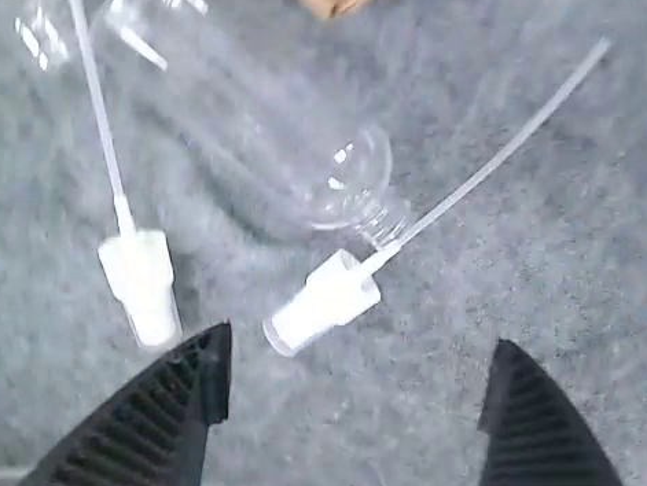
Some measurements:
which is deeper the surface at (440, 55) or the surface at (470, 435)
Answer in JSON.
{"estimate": "surface at (470, 435)"}
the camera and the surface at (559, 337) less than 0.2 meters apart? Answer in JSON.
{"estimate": false}
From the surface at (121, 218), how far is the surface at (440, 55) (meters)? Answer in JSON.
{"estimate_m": 0.13}
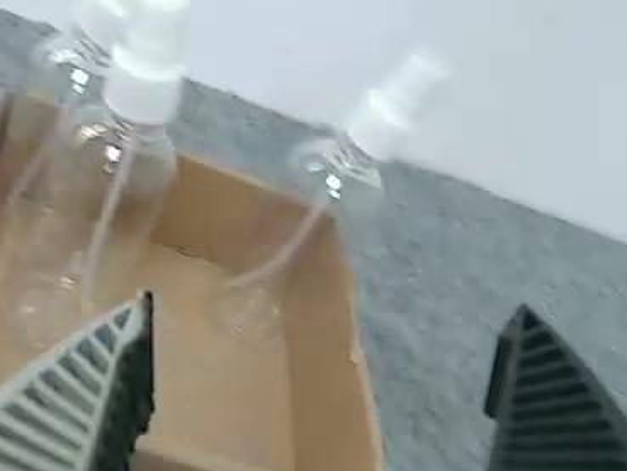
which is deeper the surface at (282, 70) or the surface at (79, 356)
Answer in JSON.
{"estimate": "surface at (282, 70)"}
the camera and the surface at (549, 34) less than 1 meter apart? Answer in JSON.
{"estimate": true}
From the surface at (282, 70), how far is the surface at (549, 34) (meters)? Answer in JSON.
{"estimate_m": 0.19}
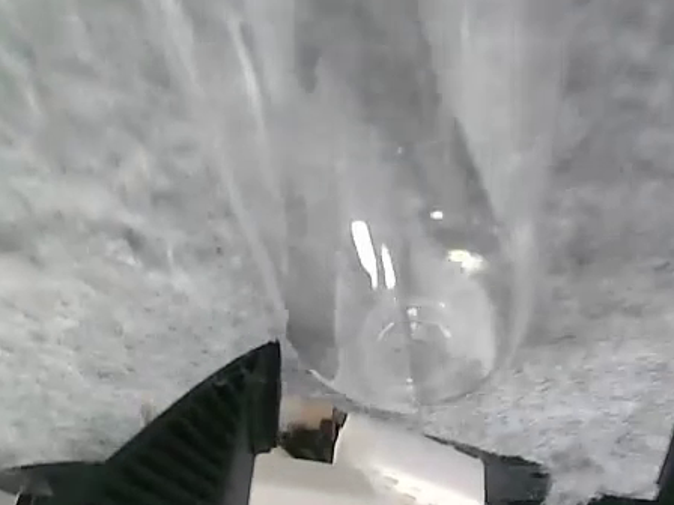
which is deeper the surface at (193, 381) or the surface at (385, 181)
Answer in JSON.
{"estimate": "surface at (193, 381)"}
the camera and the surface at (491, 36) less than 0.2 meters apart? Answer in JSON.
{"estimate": true}
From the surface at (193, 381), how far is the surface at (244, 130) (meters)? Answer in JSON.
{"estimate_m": 0.11}
